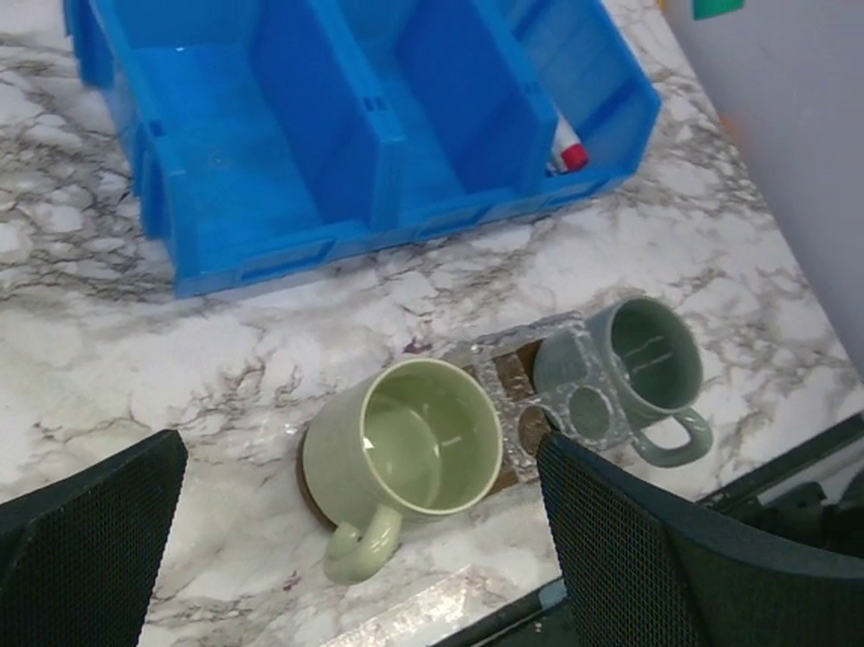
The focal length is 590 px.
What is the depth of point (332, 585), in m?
0.40
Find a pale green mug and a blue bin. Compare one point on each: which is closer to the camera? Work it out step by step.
Pale green mug: at (406, 445), depth ≈ 41.4 cm
Blue bin: at (302, 134), depth ≈ 47.1 cm
Depths: 41.4 < 47.1
Closer to the camera: pale green mug
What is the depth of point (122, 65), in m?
0.33
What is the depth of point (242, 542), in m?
0.38
